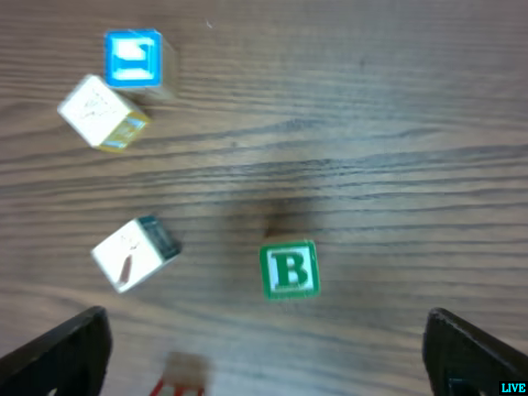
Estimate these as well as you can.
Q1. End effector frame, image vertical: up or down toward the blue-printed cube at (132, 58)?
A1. up

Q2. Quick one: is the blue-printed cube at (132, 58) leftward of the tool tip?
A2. yes

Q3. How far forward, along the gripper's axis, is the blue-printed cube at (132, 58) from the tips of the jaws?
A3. 134 mm

